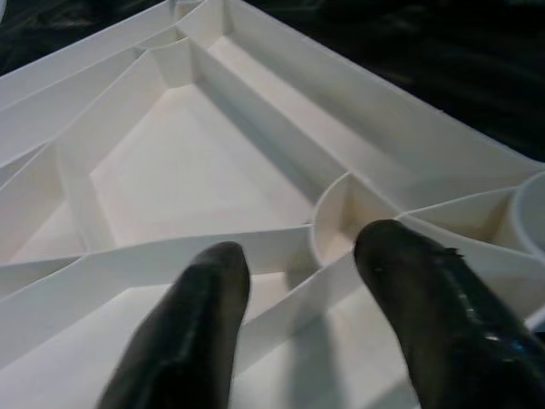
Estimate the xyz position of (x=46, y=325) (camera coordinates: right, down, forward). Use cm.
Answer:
(-8.9, 4.8, 14.4)

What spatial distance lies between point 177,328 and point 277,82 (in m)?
0.193

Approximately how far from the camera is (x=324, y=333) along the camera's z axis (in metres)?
0.128

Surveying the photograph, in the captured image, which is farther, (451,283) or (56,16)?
(56,16)

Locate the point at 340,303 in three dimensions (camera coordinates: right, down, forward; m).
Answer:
(0.024, 0.036, 0.131)

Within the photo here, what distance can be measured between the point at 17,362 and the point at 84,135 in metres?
0.118

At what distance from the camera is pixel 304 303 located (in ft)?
0.406

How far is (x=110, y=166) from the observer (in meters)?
0.210

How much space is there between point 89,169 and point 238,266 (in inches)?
6.30

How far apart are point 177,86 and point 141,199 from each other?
0.309 feet

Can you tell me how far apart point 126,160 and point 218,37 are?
0.124m

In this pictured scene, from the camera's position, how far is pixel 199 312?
65 millimetres

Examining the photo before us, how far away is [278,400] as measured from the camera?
0.118 meters

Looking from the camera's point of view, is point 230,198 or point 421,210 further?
point 230,198

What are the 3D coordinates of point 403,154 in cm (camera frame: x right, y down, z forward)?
(5.9, -2.2, 16.6)

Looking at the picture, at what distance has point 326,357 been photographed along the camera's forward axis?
0.403 ft

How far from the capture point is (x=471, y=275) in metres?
0.066

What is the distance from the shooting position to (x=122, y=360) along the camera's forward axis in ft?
0.196

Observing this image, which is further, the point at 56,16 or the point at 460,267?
the point at 56,16

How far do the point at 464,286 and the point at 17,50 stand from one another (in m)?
0.416

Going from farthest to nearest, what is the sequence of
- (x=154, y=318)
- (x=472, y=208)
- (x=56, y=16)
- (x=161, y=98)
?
(x=56, y=16) → (x=161, y=98) → (x=472, y=208) → (x=154, y=318)

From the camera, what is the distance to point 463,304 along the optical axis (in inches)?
2.44

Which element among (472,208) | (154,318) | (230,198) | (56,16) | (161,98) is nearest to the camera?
(154,318)
